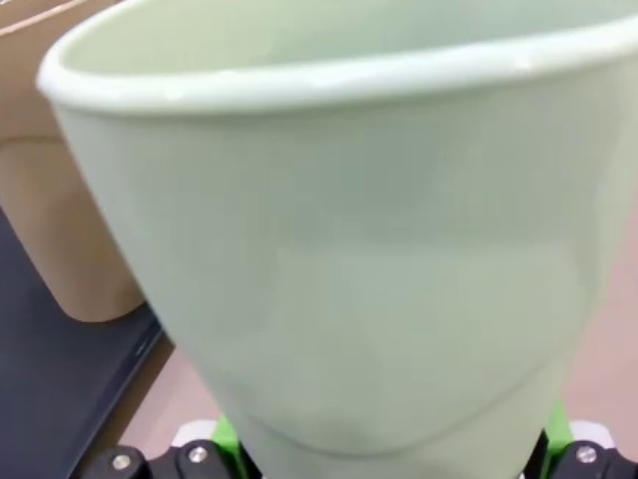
pixel (128, 357) camera range:
244 millimetres
further back: pixel (356, 137) or pixel (510, 31):
pixel (510, 31)
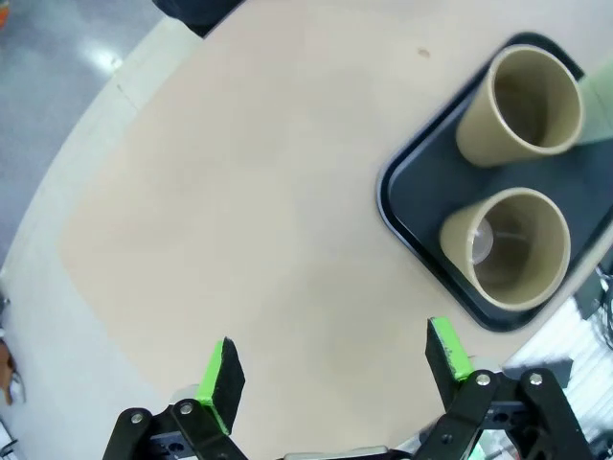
pixel (285, 87) camera range:
405 millimetres
further back: pixel (109, 289) or pixel (95, 99):
pixel (95, 99)
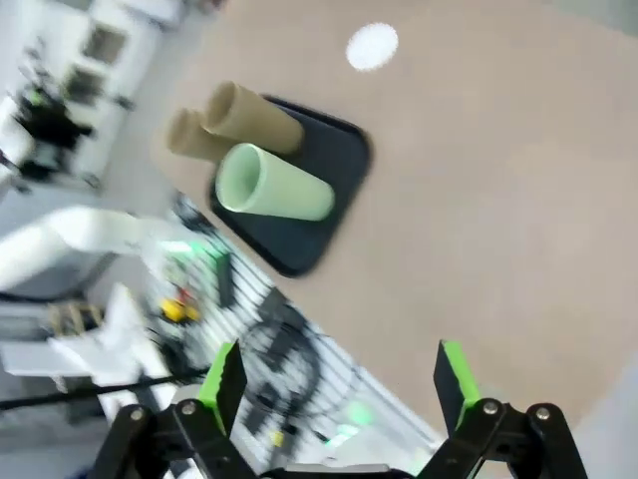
pixel (203, 180) camera range:
768 millimetres
further back: pixel (377, 447) or pixel (103, 63):
pixel (103, 63)
